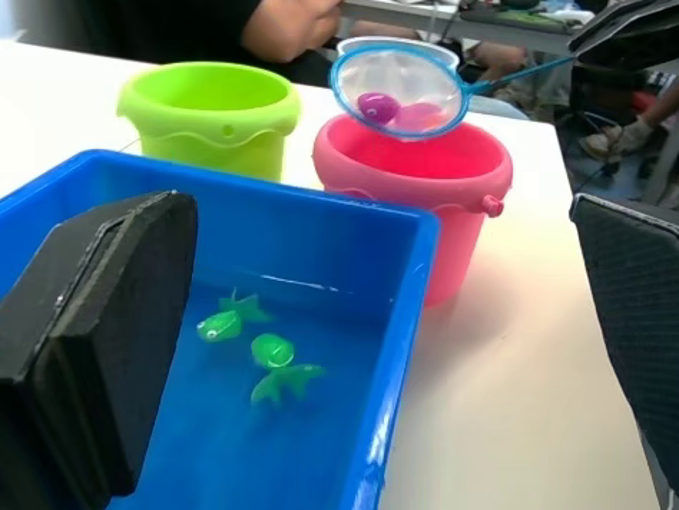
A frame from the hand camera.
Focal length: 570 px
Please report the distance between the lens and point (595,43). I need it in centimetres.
The estimated depth of point (595,43) from the camera is 27.1 centimetres.
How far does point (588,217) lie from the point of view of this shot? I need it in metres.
The camera sees point (588,217) at a depth of 0.094 metres.
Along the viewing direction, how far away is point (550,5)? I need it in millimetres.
Seen from the camera, point (550,5) lies at a depth of 1146 millimetres.
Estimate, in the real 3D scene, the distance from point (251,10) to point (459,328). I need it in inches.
The real-world distance between point (251,10) and point (459,328) is approximately 30.3 inches.
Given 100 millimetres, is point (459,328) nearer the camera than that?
no
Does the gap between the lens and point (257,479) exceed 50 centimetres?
no
